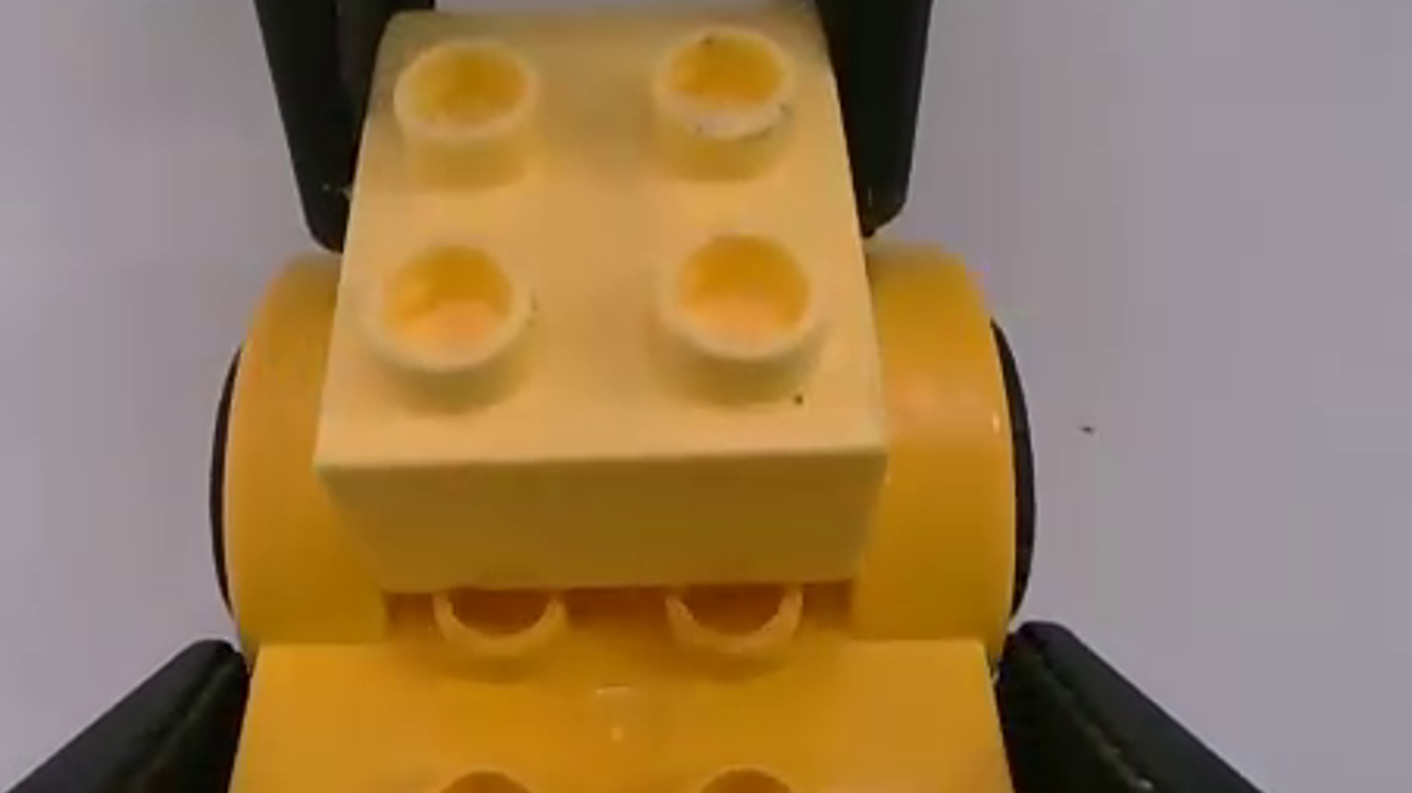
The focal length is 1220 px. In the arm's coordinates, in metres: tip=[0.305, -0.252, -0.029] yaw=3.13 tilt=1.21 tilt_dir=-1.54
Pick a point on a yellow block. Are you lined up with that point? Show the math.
Yellow block: at (607, 376)
Going straight down, the gripper lands at: (623, 707)
Gap right in the image ≈ 0.003 m
Gap up in the image ≈ 0.004 m
Image right, in the arm's axes = (cos(yaw), sin(yaw)) = (cos(3.13), sin(3.13)) = (-1.000, 0.012)
Image up, in the arm's axes = (-sin(yaw), cos(yaw)) = (-0.012, -1.000)
Move = gap right × image right + gap up × image up = 0.003 × (-1.000, 0.012) + 0.004 × (-0.012, -1.000) = (-0.003, -0.004) m
Target = tip + move = (0.305, -0.252) + (-0.003, -0.004) = (0.302, -0.256) m
Distance to move = √((-0.003)² + (-0.004)²) = 0.005 m
Lined up (within 0.02 m)? 0.005 < 0.02, so yes
